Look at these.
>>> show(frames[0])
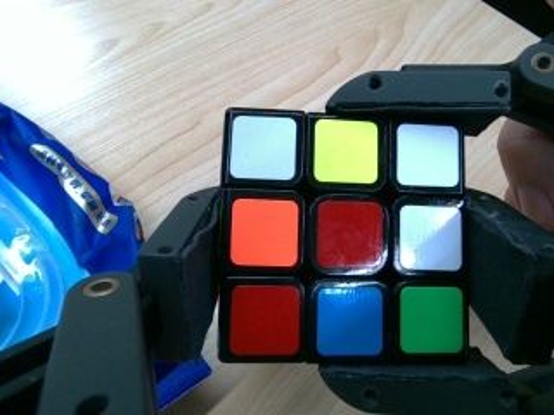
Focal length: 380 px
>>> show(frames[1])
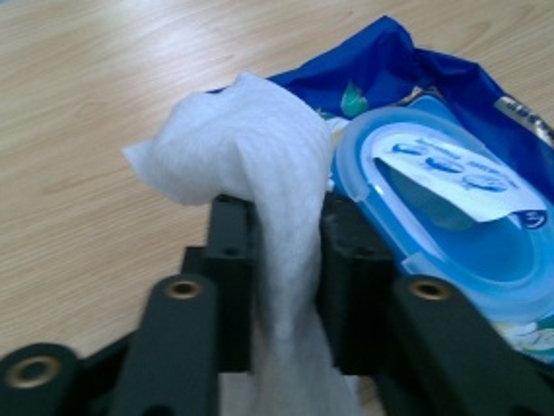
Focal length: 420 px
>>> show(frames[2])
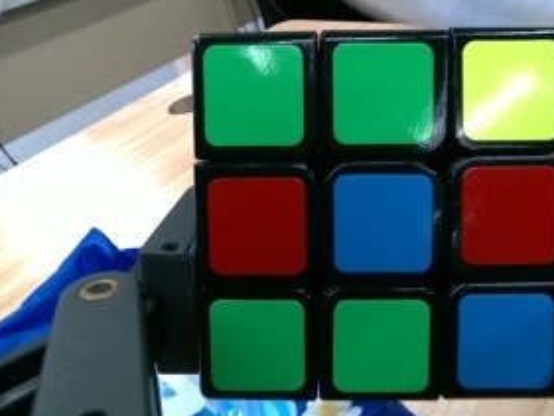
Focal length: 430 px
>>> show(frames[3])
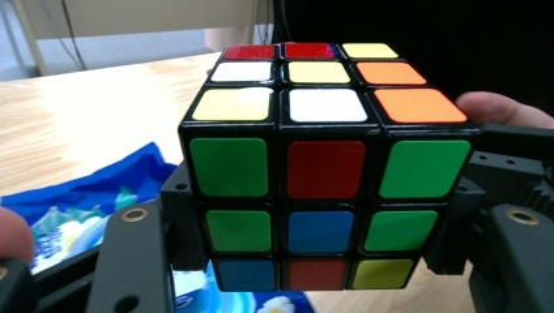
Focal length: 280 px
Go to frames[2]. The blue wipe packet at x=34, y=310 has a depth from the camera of 22.4 centimetres.
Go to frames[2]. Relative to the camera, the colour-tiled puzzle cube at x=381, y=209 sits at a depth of 6.6 centimetres.
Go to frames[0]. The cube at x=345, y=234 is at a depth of 8.7 centimetres.
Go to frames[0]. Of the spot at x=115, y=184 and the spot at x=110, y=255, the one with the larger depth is the spot at x=115, y=184.
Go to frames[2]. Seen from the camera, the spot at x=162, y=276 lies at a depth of 7.2 centimetres.
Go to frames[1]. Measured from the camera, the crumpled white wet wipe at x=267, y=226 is 9.4 centimetres away.
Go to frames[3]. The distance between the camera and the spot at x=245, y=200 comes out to 7.0 centimetres.
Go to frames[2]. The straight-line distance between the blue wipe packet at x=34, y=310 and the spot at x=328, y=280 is 20.5 centimetres.
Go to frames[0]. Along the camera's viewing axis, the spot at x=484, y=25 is 34.9 centimetres out.
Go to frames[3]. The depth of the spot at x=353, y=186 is 6.6 centimetres.
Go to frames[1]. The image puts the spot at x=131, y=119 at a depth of 25.5 centimetres.
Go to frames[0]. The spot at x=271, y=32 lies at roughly 29.6 centimetres from the camera.
